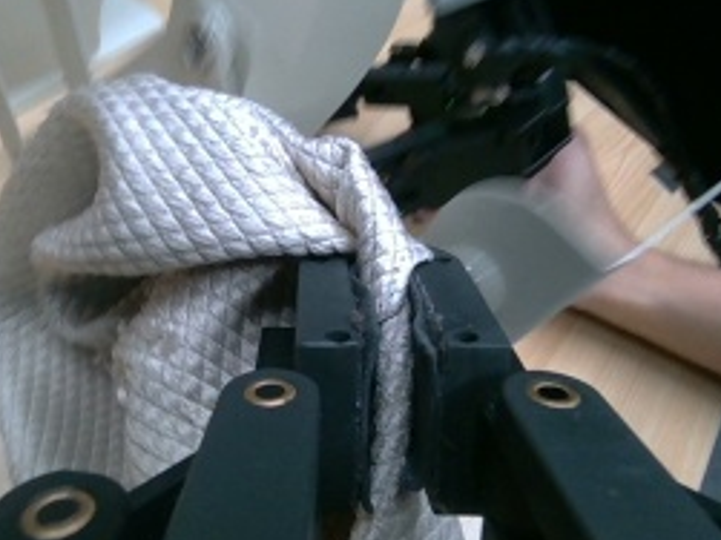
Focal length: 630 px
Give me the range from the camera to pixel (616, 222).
Around 30.4 centimetres.

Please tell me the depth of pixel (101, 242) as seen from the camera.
That's 9.9 centimetres.

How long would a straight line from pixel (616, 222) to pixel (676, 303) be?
approx 6.0 centimetres

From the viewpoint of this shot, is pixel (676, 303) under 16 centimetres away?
No

